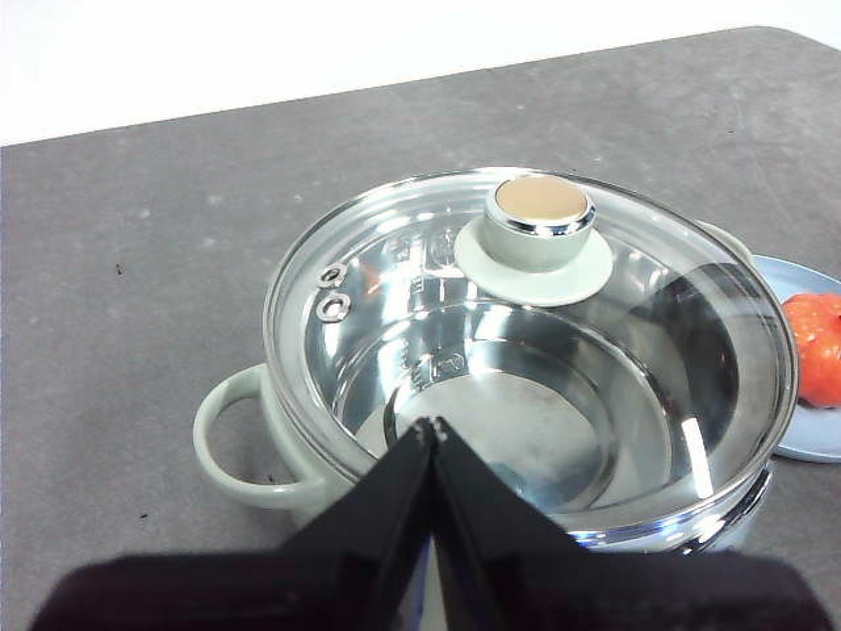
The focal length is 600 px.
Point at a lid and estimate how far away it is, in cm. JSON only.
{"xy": [623, 404], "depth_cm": 34.8}
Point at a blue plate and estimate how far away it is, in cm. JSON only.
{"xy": [812, 437], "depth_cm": 38.9}
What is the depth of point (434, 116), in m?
0.73
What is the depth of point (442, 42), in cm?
79.6
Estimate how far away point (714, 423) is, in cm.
25.4
